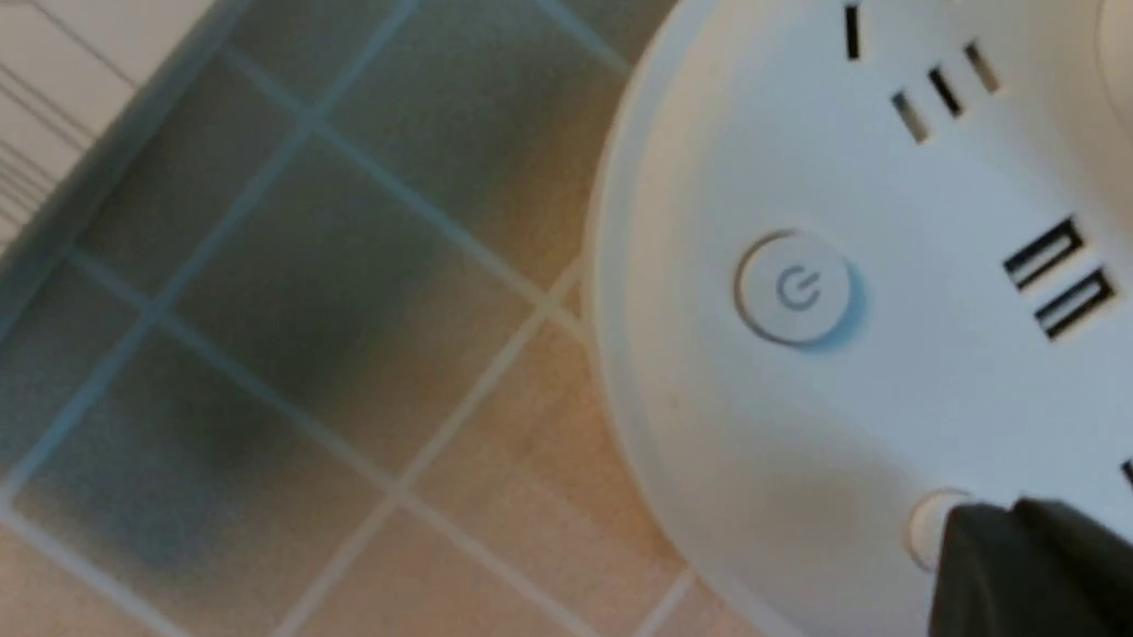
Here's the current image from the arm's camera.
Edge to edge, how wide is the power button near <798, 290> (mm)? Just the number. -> 16
